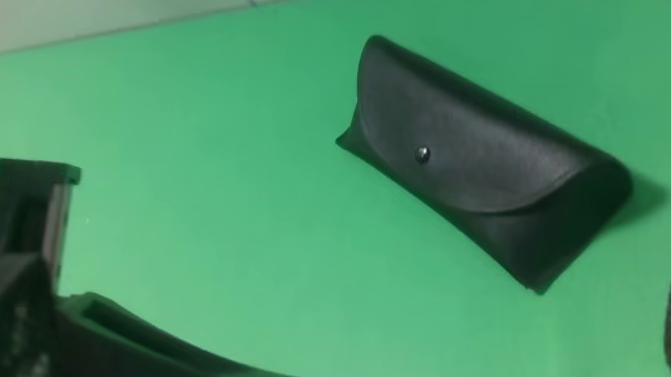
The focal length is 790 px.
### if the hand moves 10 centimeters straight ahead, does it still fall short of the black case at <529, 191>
yes

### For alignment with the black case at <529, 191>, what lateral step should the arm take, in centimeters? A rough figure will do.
9 right

